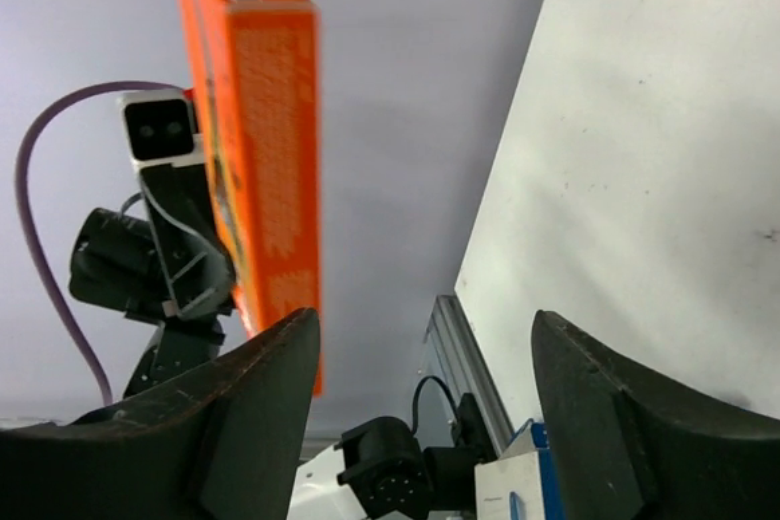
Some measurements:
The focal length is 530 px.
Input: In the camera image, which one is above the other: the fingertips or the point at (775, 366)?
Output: In the camera image, the fingertips are above the point at (775, 366).
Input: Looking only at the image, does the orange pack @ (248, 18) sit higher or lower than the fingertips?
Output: The orange pack @ (248, 18) is higher in the image.
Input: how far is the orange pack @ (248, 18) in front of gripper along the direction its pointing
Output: Around 0.04 metres forward.
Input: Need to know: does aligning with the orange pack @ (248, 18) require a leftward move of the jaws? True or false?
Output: true
